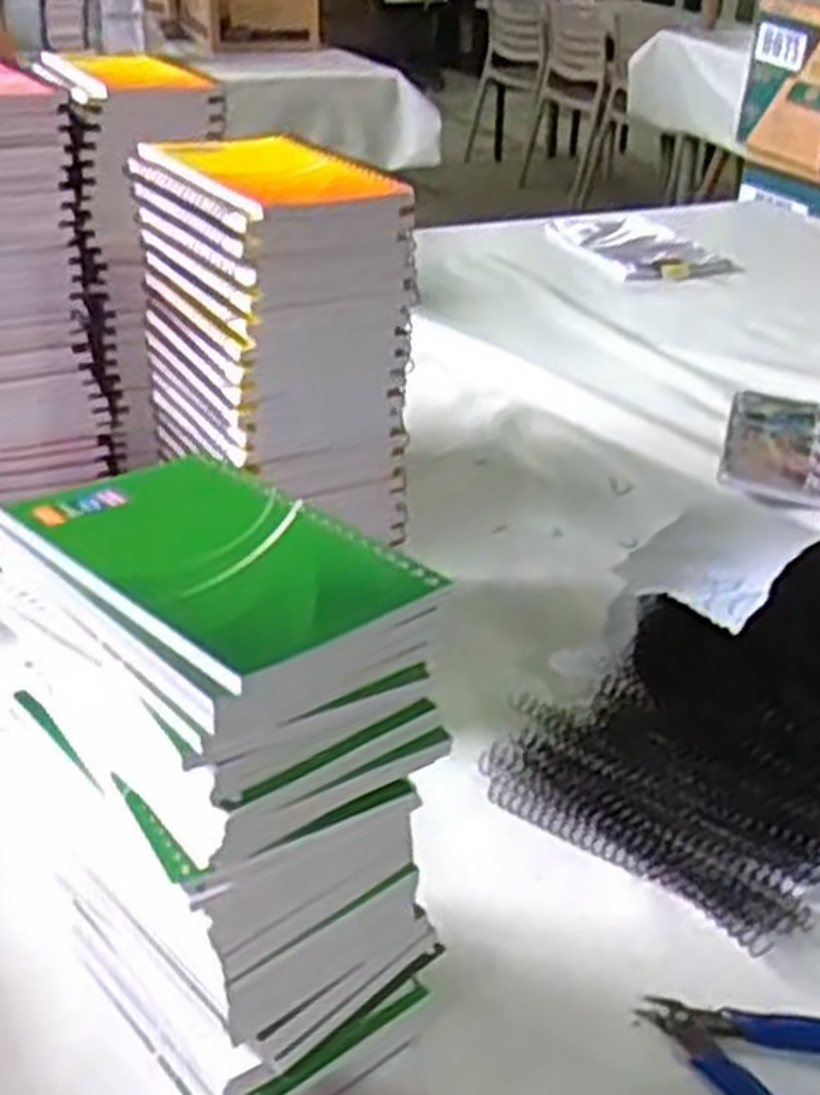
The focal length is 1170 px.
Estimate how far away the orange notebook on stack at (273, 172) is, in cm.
57.6
